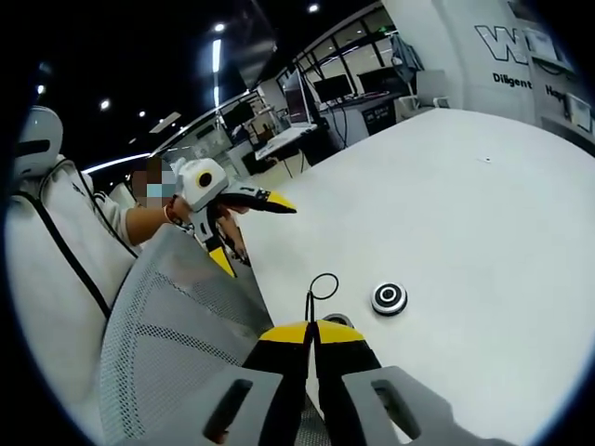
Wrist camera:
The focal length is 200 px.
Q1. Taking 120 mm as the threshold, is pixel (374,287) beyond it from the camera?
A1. yep

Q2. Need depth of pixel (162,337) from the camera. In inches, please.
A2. It's about 5.7 in away.

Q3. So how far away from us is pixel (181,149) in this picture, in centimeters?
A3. Around 441.6 cm.

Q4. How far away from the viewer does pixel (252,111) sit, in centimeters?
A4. 308.7 cm, roughly.

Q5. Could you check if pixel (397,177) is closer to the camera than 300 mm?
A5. nope

